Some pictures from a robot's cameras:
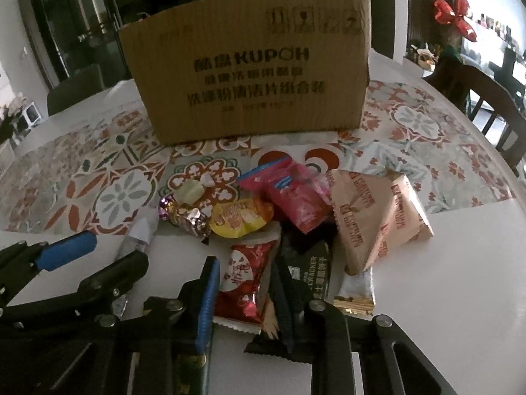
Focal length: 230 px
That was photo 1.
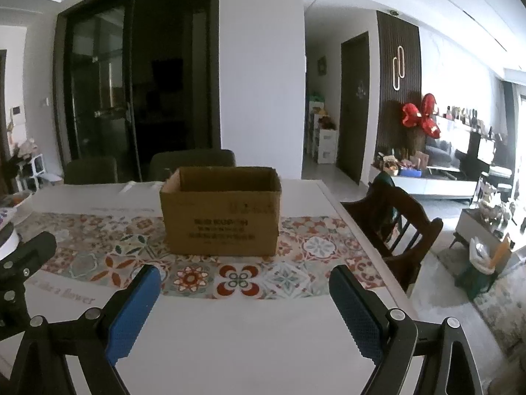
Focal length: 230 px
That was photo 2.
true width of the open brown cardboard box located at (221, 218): 0.228 m
